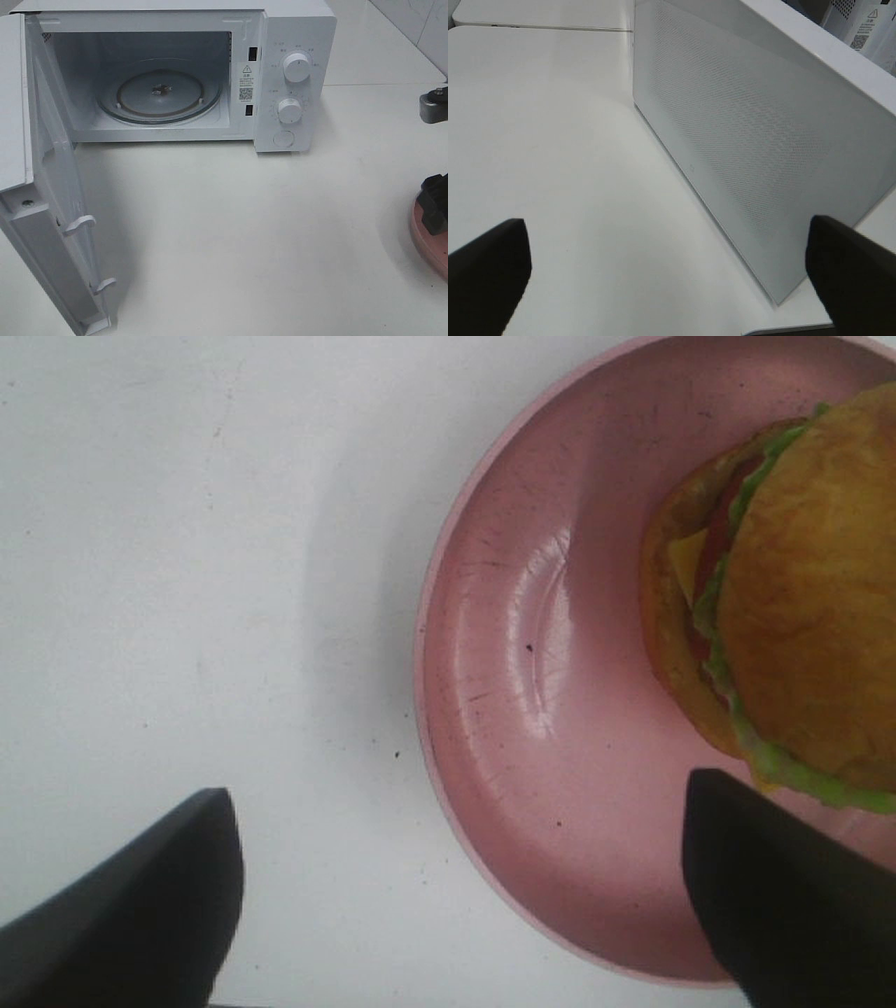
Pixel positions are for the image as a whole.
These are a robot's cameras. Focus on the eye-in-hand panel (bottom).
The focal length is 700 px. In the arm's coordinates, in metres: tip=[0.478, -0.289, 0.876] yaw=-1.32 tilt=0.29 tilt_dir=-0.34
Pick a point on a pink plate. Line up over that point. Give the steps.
Pink plate: at (547, 687)
Where the gripper would land: (386, 699)
Error right in the picture ~ 0.054 m
Error up in the picture ~ 0.004 m
Picture right, in the arm's axes = (cos(yaw), sin(yaw)) = (cos(-1.32), sin(-1.32)) = (0.248, -0.969)
Picture up, in the arm's axes = (-sin(yaw), cos(yaw)) = (0.969, 0.248)
Move = error right * picture right + error up * picture up = 0.054 * (0.248, -0.969) + 0.004 * (0.969, 0.248) = (0.017, -0.051) m
Goal = tip + move = (0.478, -0.289) + (0.017, -0.051) = (0.495, -0.340) m
Distance to move = sqrt(0.017**2 + (-0.051)**2) = 0.054 m
Lined up already (within 0.02 m)? 0.054 >= 0.02, so no
